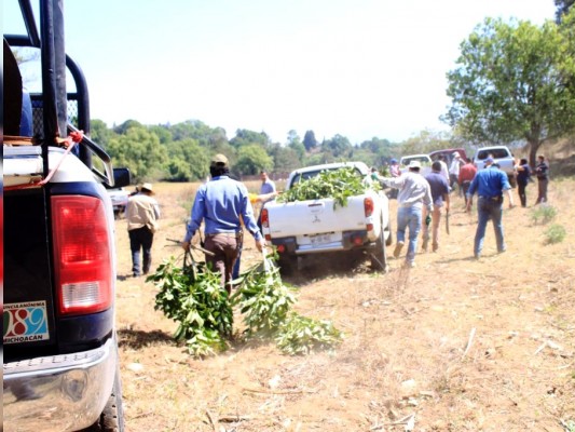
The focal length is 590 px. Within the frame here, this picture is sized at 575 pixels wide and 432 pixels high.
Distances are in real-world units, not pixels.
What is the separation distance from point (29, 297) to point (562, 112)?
29.3 meters

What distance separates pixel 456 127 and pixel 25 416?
3233 centimetres

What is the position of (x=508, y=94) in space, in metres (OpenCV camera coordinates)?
(10.50, -5.77, 27.42)

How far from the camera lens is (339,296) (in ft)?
25.8

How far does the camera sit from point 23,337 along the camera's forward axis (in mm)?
2555

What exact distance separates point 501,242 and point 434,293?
3.23m

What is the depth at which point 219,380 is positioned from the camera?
5036mm

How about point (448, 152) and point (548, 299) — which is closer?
point (548, 299)

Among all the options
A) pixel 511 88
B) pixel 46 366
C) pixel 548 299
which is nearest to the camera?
pixel 46 366

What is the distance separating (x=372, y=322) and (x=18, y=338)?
4438 millimetres

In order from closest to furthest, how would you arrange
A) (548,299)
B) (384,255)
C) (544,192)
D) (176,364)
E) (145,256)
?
(176,364)
(548,299)
(384,255)
(145,256)
(544,192)

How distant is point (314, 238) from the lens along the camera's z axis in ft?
29.2

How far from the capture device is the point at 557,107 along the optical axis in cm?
2758

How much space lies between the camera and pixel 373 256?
936 centimetres

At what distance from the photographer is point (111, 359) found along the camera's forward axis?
2745 mm

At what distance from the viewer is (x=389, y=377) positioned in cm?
472

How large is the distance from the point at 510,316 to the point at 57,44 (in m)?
5.25

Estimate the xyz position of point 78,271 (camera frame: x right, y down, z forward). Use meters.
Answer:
(-0.91, 0.24, 2.65)

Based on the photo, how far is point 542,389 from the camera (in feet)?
14.0

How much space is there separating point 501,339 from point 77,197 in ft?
13.9

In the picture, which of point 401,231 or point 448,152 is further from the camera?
point 448,152

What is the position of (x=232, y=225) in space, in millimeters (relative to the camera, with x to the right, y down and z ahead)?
(-577, 97, 6313)

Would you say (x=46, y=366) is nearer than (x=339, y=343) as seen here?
Yes
